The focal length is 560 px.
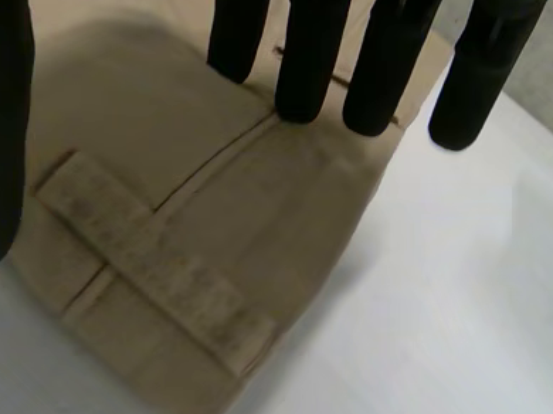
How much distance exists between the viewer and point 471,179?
0.35m

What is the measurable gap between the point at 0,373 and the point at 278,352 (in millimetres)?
74

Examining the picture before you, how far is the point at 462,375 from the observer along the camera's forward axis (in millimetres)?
197

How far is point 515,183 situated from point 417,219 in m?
0.16

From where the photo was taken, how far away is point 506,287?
268mm

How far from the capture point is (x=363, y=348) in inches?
6.97

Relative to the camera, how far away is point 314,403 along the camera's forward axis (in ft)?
0.49

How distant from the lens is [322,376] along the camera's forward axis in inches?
6.23

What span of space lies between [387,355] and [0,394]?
0.12m

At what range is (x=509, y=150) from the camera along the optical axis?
1.476ft

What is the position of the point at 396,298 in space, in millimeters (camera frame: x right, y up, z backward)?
(44, -34, -208)

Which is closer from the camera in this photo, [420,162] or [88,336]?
[88,336]

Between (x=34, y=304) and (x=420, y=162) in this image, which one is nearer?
(x=34, y=304)

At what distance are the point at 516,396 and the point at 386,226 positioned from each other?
3.23 inches

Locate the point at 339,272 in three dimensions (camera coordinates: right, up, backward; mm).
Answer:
(22, -23, -199)

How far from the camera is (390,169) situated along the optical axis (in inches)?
11.32

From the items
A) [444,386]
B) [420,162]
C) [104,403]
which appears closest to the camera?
[104,403]

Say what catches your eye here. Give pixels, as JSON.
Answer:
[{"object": "waistband", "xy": [211, 329]}]
